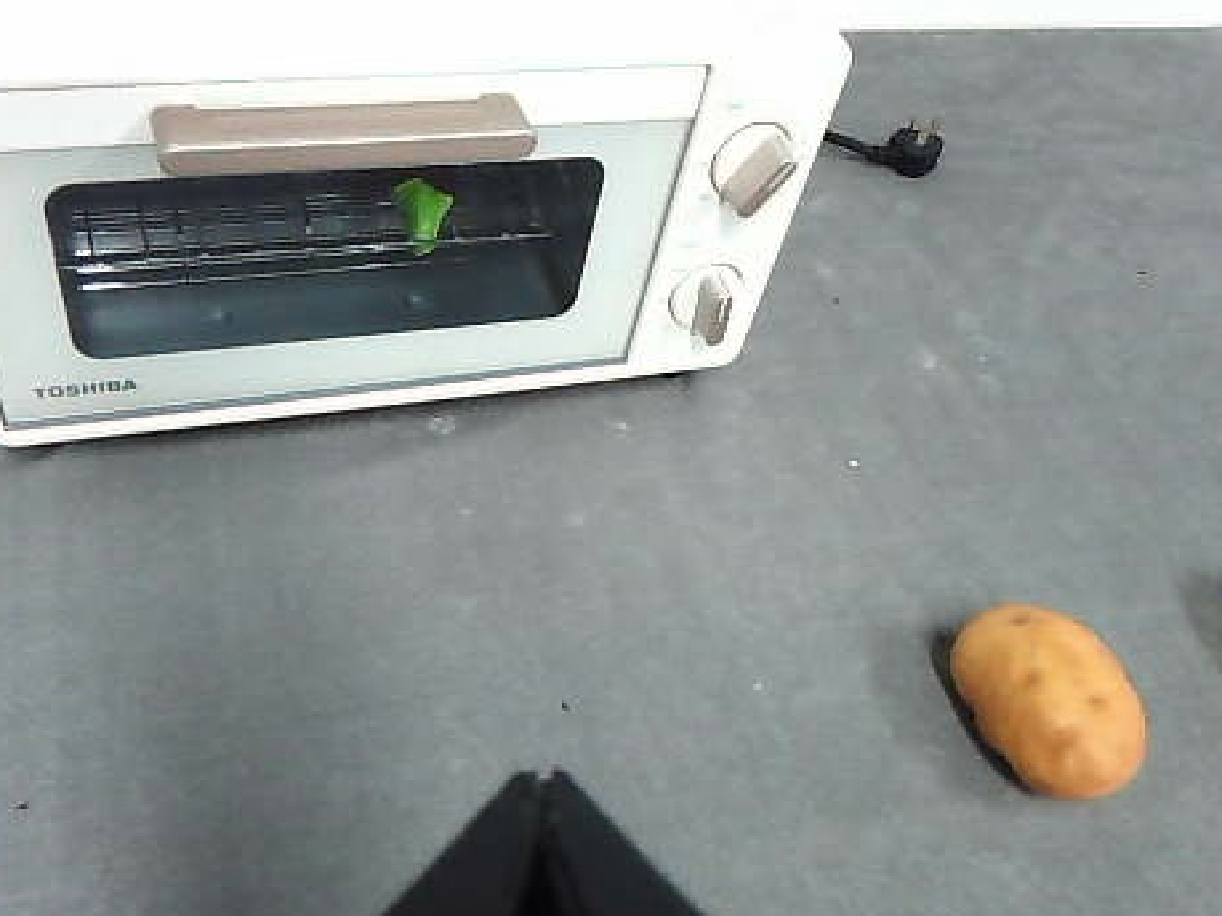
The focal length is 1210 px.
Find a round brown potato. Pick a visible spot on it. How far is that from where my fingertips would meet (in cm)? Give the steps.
Where the fingertips would meet: pixel (548, 858), depth ≈ 12.3 cm
Round brown potato: pixel (1055, 701), depth ≈ 50.0 cm
Forward = object depth − fingertip depth = 50.0 − 12.3 = 37.7 cm
Right of the fingertips ≈ 21.2 cm
Down from the fingertips ≈ 2.5 cm
Straight-line distance = √(forward² + right² + down²) = √(37.7² + 21.2² + 2.5²) = 43.3 cm
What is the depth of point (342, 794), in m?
0.49
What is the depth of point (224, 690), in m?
0.51
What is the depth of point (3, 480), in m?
0.56
